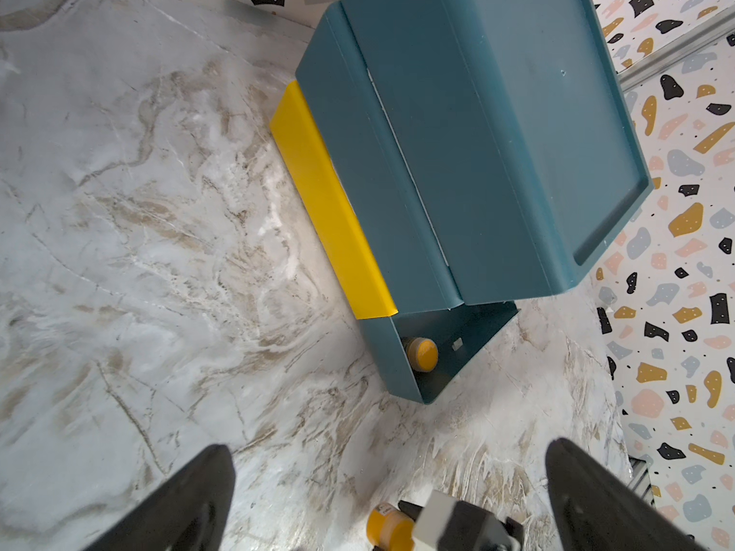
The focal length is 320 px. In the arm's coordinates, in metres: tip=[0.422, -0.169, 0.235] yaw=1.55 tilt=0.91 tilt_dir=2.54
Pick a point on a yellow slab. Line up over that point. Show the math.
Yellow slab: at (295, 132)
Where the gripper would land: (237, 398)
Error right in the picture ≈ 0.014 m
Error up in the picture ≈ 0.208 m
Picture right, in the arm's axes = (cos(yaw), sin(yaw)) = (cos(1.55), sin(1.55)) = (0.021, 1.000)
Picture up, in the arm's axes = (-sin(yaw), cos(yaw)) = (-1.000, 0.021)
Move = error right · picture right + error up · picture up = 0.014 · (0.021, 1.000) + 0.208 · (-1.000, 0.021) = (-0.208, 0.018) m
Target = tip + move = (0.422, -0.169) + (-0.208, 0.018) = (0.214, -0.151) m
Distance to move = √((-0.208)² + 0.018²) = 0.209 m
Lined up before moving (within 0.02 m)? 0.209 ≥ 0.02, so no
